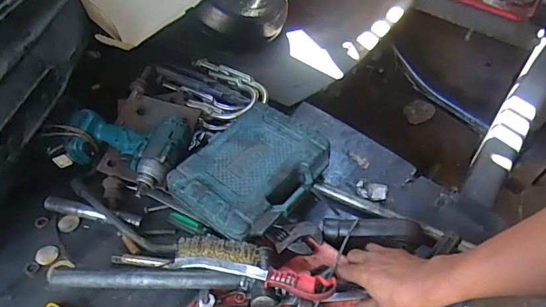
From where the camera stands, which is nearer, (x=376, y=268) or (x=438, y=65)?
(x=376, y=268)

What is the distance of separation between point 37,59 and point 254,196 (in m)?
0.419

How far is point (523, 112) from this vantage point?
89.5cm

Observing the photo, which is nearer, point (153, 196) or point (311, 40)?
point (153, 196)

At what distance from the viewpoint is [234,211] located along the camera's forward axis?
0.618 m

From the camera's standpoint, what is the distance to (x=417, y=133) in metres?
1.596

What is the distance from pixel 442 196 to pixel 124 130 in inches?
22.75

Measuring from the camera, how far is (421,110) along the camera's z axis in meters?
1.595

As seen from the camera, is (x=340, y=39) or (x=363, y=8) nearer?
(x=340, y=39)

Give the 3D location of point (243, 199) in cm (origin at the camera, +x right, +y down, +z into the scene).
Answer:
(-4.5, 7.1, 63.1)

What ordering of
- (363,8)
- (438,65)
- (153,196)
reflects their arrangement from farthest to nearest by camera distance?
(438,65) > (363,8) > (153,196)

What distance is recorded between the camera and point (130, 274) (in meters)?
0.570

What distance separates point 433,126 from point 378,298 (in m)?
1.305

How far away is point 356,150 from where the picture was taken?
0.793 metres

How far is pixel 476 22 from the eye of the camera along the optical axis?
1.131 m

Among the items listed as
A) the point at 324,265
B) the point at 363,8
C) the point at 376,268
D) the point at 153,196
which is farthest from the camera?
the point at 363,8

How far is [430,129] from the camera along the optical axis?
5.258 feet

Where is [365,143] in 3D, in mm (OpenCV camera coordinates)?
(181, -20, 804)

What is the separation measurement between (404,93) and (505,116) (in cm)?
65.2

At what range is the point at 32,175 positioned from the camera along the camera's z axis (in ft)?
2.252

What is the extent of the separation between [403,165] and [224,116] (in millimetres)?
354

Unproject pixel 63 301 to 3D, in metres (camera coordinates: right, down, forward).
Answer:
(-0.304, 0.215, 0.596)

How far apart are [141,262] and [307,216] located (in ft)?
0.919
